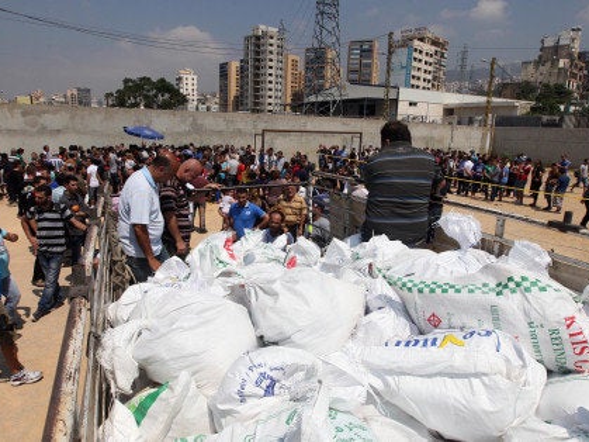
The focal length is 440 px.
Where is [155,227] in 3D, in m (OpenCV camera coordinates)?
(-1.15, 0.05, 3.55)

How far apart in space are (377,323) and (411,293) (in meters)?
0.22

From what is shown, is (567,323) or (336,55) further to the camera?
(336,55)

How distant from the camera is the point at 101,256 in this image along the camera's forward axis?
238 centimetres

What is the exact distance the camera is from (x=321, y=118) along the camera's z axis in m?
22.6

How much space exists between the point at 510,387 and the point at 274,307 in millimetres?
973

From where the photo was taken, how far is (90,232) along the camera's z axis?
2560mm

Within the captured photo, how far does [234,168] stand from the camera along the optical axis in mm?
12950

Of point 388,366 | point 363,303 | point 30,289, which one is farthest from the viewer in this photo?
point 30,289

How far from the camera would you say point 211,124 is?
769 inches

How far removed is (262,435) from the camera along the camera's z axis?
1.36 metres

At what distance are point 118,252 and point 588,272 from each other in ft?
11.0

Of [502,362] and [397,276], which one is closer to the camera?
[502,362]

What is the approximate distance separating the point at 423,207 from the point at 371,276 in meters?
1.09

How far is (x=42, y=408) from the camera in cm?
341

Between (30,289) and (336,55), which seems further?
(336,55)

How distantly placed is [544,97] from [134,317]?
8298 cm

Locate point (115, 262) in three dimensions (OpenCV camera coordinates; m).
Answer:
(-1.52, 0.35, 3.67)

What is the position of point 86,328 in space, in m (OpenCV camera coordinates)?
(-0.75, 0.39, 1.55)

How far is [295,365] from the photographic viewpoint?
1.65 metres

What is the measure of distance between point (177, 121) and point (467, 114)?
50738 mm

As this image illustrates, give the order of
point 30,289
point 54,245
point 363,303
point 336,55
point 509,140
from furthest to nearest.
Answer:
point 336,55, point 509,140, point 30,289, point 54,245, point 363,303

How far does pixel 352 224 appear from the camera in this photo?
4716mm
